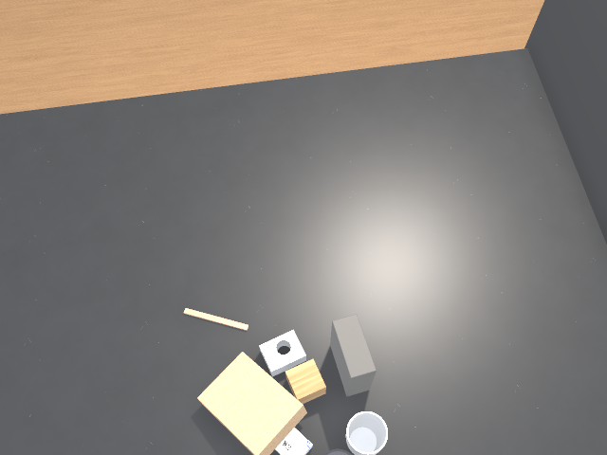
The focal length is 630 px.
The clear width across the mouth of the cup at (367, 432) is 60 mm.
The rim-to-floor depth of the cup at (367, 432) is 95 mm.
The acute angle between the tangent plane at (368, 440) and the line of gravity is 90 deg.
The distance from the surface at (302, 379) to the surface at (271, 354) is 75 mm.
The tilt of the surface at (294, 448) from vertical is 90 deg.
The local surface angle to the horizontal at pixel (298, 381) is 0 deg.
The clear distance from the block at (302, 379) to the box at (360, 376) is 34 mm.
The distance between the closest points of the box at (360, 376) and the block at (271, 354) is 50 mm.
